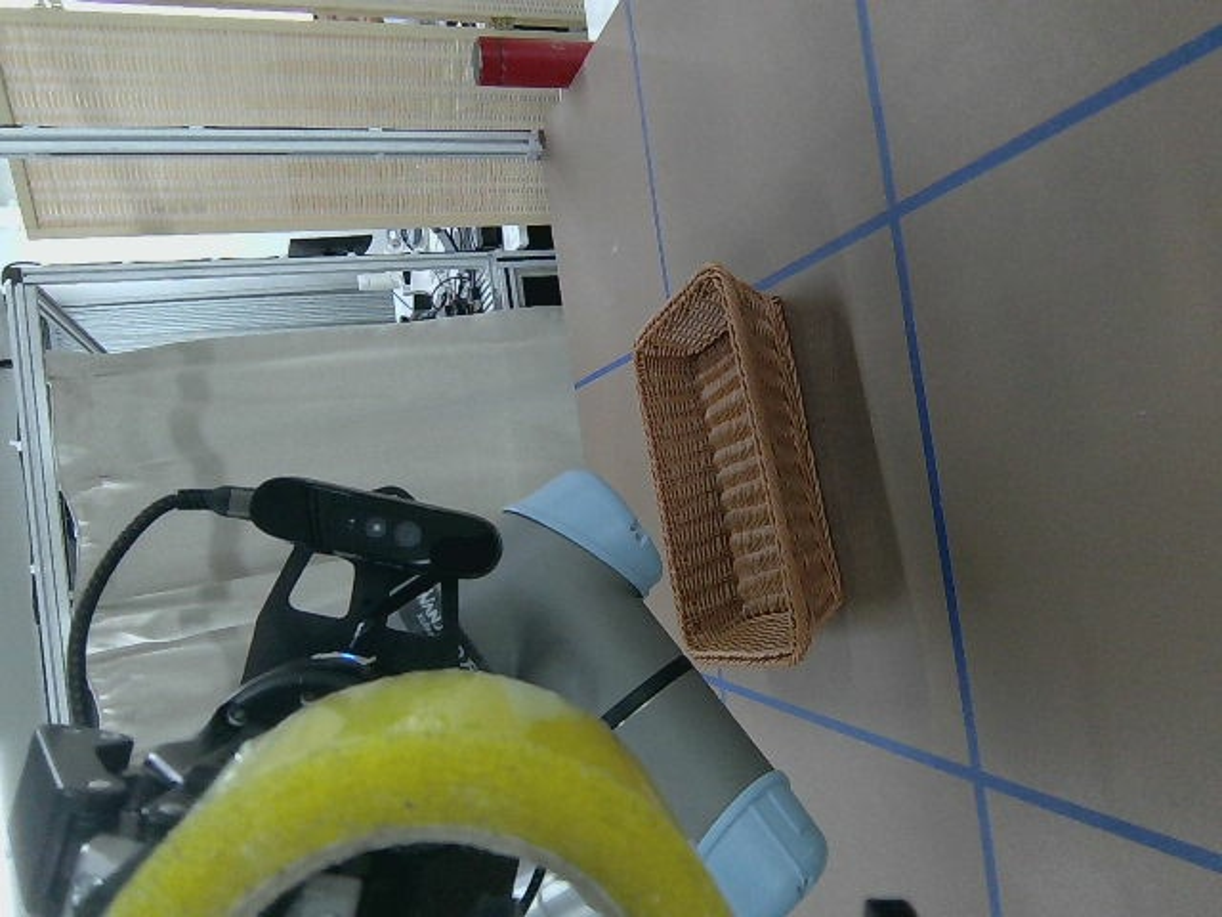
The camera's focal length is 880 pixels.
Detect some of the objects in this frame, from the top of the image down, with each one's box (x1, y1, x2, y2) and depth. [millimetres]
red can: [474, 36, 592, 88], 1201 mm
brown wicker basket: [634, 266, 842, 665], 855 mm

